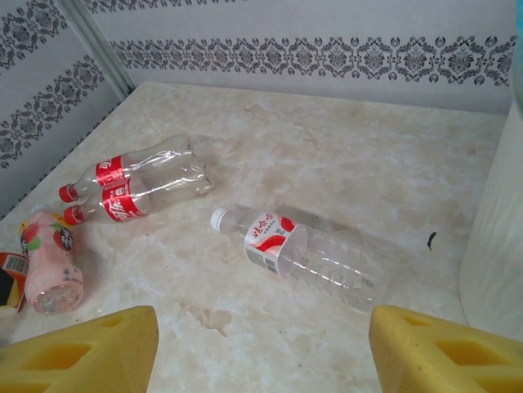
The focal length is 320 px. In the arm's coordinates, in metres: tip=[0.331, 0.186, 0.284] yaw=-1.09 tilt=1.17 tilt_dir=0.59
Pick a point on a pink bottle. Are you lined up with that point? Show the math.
Pink bottle: at (55, 282)
Going straight down, the gripper lands: below the image
Offset right in the image ≈ -0.324 m
Offset up in the image ≈ 0.150 m
Image right, in the arm's axes = (cos(yaw), sin(yaw)) = (cos(-1.09), sin(-1.09)) = (0.462, -0.887)
Image up, in the arm's axes = (-sin(yaw), cos(yaw)) = (0.887, 0.462)
Move = offset right × image right + offset up × image up = -0.324 × (0.462, -0.887) + 0.150 × (0.887, 0.462) = (-0.017, 0.357) m
New position = tip + move = (0.331, 0.186) + (-0.017, 0.357) = (0.314, 0.543) m
Distance to move = √((-0.017)² + 0.357²) = 0.357 m
Lined up (within 0.02 m)? 0.357 ≥ 0.02, so no
